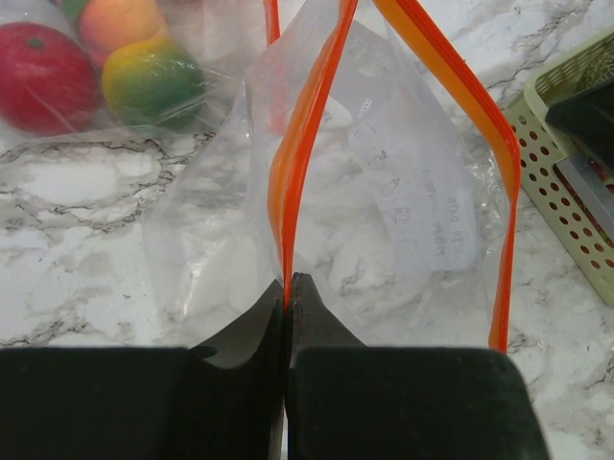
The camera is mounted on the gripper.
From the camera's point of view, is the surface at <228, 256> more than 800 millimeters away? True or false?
False
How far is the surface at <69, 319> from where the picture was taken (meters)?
0.305 meters
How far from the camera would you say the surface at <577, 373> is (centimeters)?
31.4 centimeters
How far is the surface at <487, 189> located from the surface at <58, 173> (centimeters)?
38.0 centimeters
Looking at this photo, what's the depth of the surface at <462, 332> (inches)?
12.5 inches
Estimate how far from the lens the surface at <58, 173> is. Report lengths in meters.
0.325 meters
